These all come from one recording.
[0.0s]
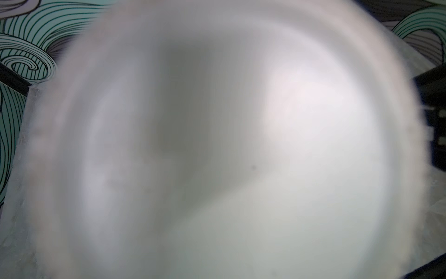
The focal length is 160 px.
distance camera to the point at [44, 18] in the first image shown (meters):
0.405
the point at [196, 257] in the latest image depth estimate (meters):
0.089
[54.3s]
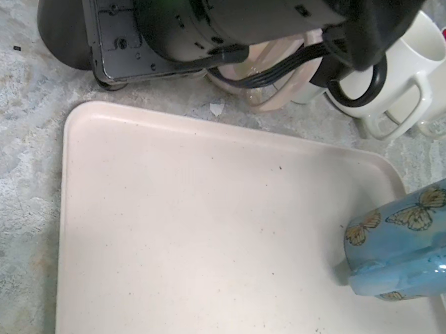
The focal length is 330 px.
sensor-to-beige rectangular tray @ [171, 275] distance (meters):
0.260
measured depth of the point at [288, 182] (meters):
0.375
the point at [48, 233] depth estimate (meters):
0.223
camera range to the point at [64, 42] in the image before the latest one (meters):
0.457
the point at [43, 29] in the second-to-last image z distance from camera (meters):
0.420
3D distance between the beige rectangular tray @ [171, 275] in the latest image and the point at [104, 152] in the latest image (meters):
0.114
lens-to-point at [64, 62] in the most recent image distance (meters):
0.299
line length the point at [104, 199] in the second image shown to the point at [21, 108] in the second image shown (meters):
0.102
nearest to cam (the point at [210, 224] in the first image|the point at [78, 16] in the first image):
point at [210, 224] in the first image
